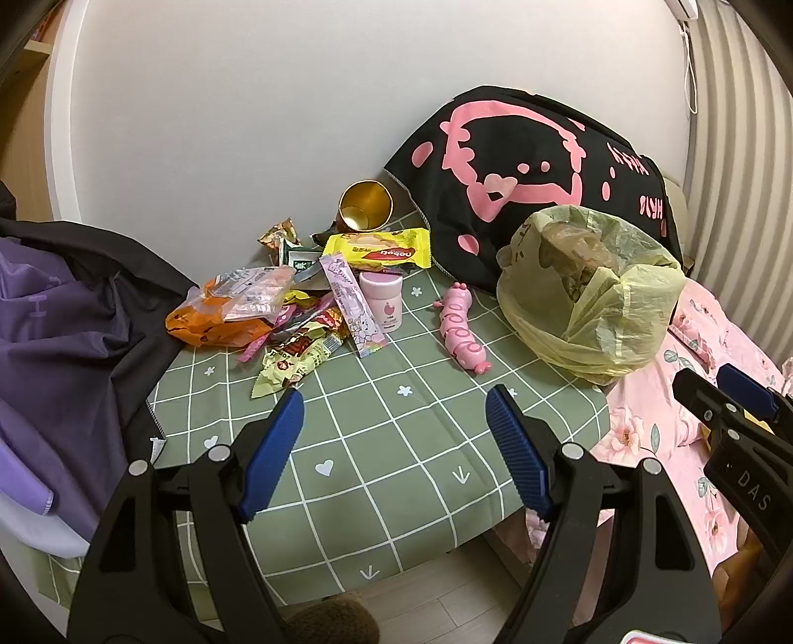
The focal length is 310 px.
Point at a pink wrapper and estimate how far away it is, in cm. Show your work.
Pixel: (367, 336)
Opposite edges: (325, 255), (374, 350)
Size in pixels = sqrt((374 - 325)^2 + (350 - 255)^2) = 107 px
Real size ≈ 11.8 cm
Distance = focal length * real size / size in pixels = 310 * 11.8 / 107 = 34.2 cm
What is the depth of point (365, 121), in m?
0.394
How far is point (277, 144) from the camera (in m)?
0.362
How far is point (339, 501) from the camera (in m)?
0.191
